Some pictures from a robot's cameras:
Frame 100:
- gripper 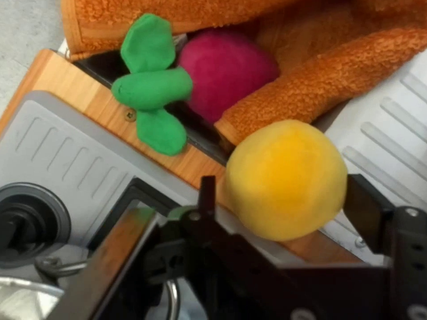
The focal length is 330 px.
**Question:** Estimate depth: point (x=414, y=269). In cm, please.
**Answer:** 8.6 centimetres

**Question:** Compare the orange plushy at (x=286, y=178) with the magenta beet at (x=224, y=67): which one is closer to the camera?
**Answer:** The orange plushy

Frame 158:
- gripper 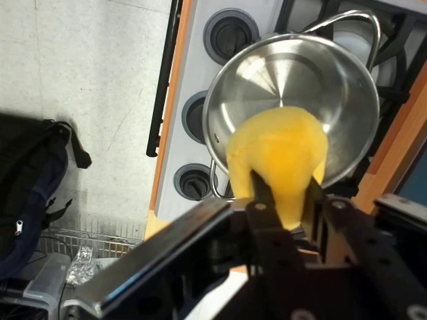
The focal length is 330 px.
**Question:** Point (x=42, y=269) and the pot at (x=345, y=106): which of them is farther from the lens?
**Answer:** Point (x=42, y=269)

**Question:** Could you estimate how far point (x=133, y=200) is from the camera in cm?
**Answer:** 128.8 centimetres

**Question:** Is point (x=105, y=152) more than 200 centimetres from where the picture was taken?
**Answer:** No

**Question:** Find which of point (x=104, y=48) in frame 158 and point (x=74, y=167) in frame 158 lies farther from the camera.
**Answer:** Point (x=74, y=167) in frame 158

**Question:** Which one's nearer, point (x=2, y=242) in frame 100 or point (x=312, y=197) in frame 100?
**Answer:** Point (x=312, y=197) in frame 100

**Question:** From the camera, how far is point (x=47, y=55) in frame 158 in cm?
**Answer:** 100.3 centimetres

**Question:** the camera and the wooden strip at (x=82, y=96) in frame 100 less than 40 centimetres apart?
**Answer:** Yes

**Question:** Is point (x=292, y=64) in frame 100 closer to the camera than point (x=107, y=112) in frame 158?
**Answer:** Yes

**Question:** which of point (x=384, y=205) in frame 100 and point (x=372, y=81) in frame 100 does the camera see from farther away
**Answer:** Point (x=372, y=81) in frame 100

